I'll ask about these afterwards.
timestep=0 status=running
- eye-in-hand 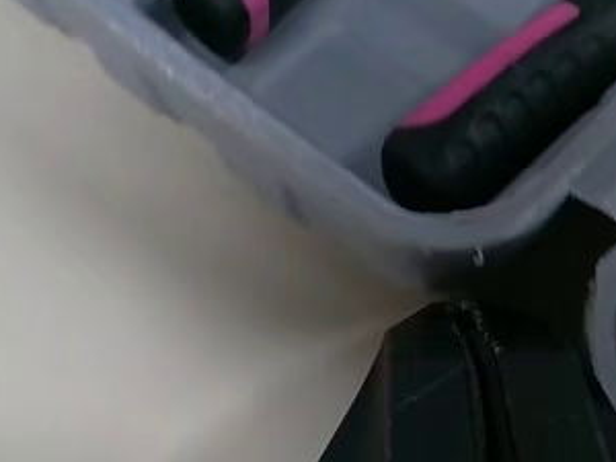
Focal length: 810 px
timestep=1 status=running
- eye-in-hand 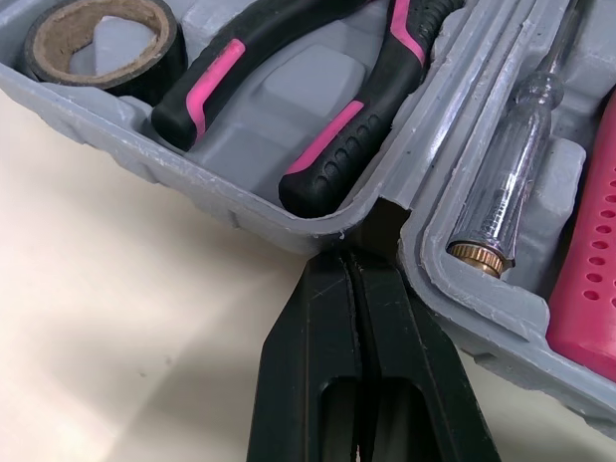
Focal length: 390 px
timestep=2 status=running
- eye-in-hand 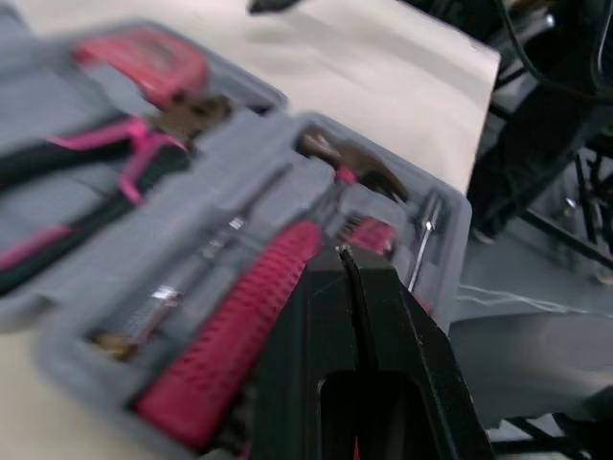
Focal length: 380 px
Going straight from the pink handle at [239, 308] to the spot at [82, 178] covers 8.6 cm.
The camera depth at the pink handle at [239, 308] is 13.8 cm.
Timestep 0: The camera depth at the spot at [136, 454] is 9.7 cm.
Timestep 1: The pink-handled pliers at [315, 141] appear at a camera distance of 9.4 cm.
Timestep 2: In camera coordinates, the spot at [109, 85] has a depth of 19.8 cm.
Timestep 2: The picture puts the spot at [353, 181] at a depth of 22.0 cm.
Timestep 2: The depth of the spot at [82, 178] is 15.4 cm.
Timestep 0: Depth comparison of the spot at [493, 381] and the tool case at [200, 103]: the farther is the tool case at [200, 103].
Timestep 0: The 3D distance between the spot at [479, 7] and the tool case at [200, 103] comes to 4.1 cm.
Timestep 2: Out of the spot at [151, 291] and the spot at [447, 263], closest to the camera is the spot at [151, 291].
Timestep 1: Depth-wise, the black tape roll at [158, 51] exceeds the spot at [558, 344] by 3.2 cm.
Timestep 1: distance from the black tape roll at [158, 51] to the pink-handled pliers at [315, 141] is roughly 5.2 cm
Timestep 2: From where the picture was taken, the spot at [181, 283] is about 13.6 cm away.
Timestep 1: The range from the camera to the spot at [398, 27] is 10.9 cm.
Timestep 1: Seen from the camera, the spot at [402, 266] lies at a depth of 7.6 cm.
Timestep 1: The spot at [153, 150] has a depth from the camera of 8.5 cm.
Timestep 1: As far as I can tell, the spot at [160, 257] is 11.2 cm from the camera.
